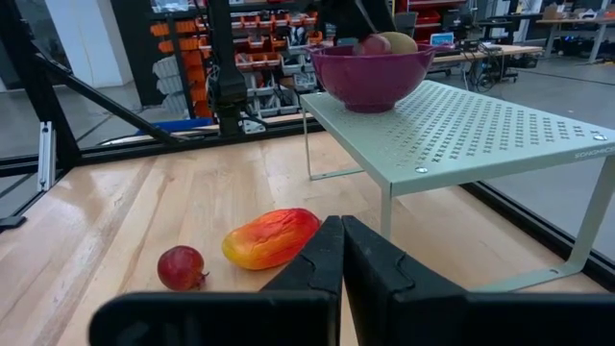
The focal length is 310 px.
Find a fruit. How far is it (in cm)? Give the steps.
Position in the image: (265, 243)
Edge pixels: (230, 260), (316, 217)
Apparent size = sqrt((316 - 230)^2 + (260 - 217)^2) = 96 px
True size: about 11.4 cm
Depth = focal length * true size / apparent size = 310 * 11.4 / 96 = 36.8 cm
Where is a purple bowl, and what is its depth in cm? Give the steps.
Position in the image: (370, 81)
Edge pixels: (319, 79), (423, 78)
Apparent size = sqrt((423 - 319)^2 + (79 - 78)^2) = 104 px
True size: about 12.0 cm
Depth = focal length * true size / apparent size = 310 * 12.0 / 104 = 35.8 cm
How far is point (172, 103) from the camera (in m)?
2.95
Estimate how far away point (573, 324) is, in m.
0.04
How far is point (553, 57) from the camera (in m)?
5.65
